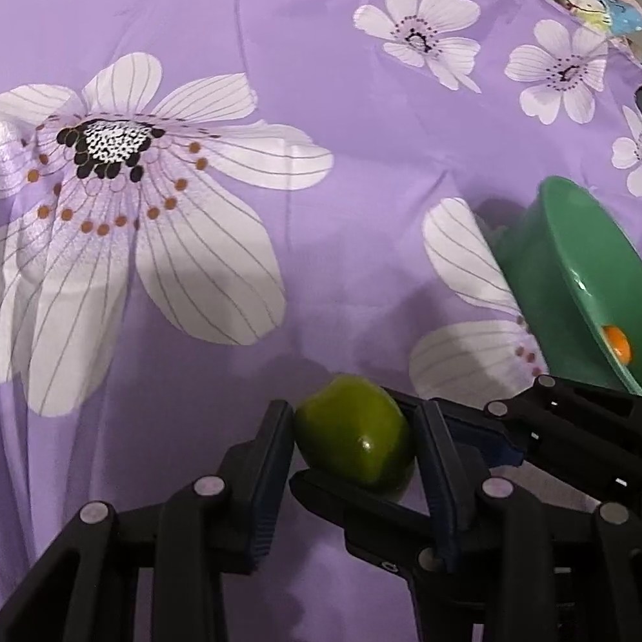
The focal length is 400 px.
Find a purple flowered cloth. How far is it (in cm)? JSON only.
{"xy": [169, 157], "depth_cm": 16.2}
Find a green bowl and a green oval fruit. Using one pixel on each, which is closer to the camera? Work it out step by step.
Green bowl: at (567, 285), depth ≈ 19.7 cm
Green oval fruit: at (351, 431), depth ≈ 10.5 cm
Compare the depths: 10.5 < 19.7
Closer to the camera: green oval fruit
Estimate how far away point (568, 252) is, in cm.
33.8
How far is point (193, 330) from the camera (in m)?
0.161
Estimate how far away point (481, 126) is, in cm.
43.6
